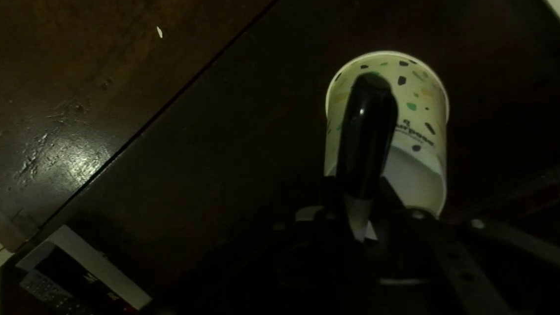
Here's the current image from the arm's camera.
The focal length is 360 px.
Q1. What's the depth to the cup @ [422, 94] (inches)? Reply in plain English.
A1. The distance between the lens and the cup @ [422, 94] is 8.5 inches.

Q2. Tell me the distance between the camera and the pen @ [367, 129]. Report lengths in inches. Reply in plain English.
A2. The distance between the camera and the pen @ [367, 129] comes out to 5.4 inches.

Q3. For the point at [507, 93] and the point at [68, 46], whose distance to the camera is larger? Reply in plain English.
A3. For the point at [507, 93] versus the point at [68, 46], the deeper object is the point at [68, 46].

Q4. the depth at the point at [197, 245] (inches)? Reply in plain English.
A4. The point at [197, 245] has a depth from the camera of 16.3 inches.

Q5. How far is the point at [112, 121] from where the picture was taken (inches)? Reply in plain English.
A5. Measured from the camera, the point at [112, 121] is 14.1 inches away.

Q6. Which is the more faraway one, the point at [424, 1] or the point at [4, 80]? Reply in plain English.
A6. Given the point at [424, 1] and the point at [4, 80], the farther one from the lens is the point at [4, 80].

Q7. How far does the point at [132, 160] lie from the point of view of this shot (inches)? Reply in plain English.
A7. In camera coordinates, the point at [132, 160] has a depth of 14.8 inches.

